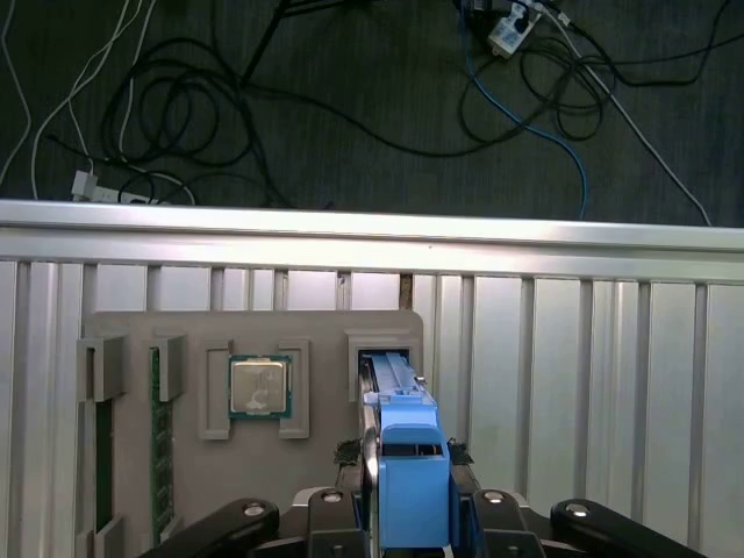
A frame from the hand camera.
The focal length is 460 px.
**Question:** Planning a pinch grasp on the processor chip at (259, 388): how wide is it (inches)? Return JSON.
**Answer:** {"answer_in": 1.4}

